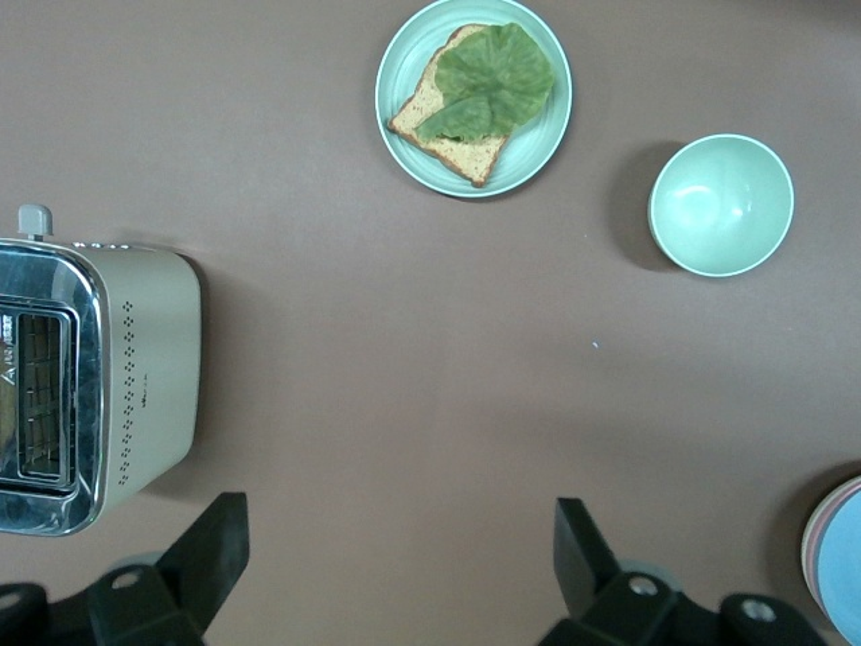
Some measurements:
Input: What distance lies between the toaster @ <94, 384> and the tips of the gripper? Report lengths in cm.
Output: 37
